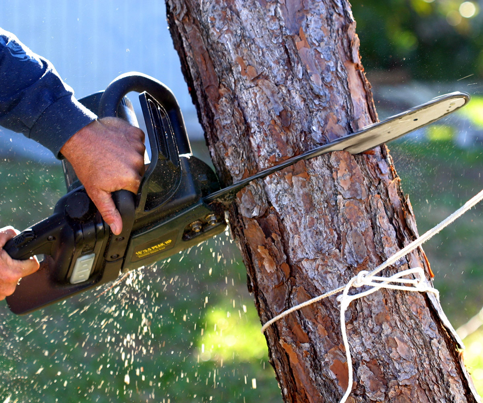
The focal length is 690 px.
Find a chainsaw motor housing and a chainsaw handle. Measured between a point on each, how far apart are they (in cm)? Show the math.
Chainsaw motor housing: at (142, 212), depth ≈ 94.4 cm
Chainsaw handle: at (155, 92), depth ≈ 101.1 cm
Difference in the image plane ≈ 17.6 cm
Depth difference = 101.1 - 94.4 = 6.7 cm
Total distance = √(difference in the image plane² + depth difference²) = √(17.6² + 6.7²) = 18.8 cm
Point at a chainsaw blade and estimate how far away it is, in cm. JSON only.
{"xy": [360, 138], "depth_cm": 86.5}
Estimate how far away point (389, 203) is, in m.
0.904
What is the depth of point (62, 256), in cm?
100.0
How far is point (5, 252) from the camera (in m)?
1.028
